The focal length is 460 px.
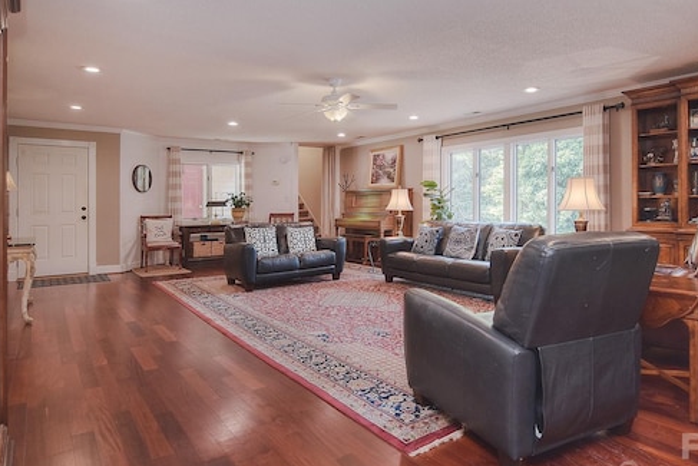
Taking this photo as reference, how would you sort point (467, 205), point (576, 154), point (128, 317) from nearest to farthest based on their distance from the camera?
point (128, 317)
point (576, 154)
point (467, 205)

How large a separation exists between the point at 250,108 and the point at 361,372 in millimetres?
4095

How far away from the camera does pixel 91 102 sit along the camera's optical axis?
5.62 m

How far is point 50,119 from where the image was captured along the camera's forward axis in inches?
267

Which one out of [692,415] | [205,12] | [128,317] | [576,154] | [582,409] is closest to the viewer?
[582,409]

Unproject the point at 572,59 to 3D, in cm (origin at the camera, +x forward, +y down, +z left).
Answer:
(386, -153, -197)

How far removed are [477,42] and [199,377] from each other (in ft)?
10.2

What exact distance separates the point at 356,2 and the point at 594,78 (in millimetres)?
2967

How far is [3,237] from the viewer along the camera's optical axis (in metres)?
1.97

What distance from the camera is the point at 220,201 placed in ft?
30.3

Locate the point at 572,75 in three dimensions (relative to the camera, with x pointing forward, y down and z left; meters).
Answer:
(4.34, -1.56, -2.21)

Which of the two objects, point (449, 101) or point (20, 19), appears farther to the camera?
point (449, 101)

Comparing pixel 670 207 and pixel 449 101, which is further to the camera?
pixel 449 101

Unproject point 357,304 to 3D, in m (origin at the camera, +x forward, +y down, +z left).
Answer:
(4.87, 0.75, -0.10)

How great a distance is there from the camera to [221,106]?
19.2 ft

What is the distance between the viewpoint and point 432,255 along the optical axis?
579 centimetres

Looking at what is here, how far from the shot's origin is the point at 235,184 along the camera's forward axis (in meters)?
9.39

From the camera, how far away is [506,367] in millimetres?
1781

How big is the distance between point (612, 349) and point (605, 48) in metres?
2.75

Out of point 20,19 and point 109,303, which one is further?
point 109,303

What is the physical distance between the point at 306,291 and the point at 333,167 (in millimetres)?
4710

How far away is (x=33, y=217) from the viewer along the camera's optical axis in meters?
7.07

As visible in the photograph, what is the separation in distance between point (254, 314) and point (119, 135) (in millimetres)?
4823
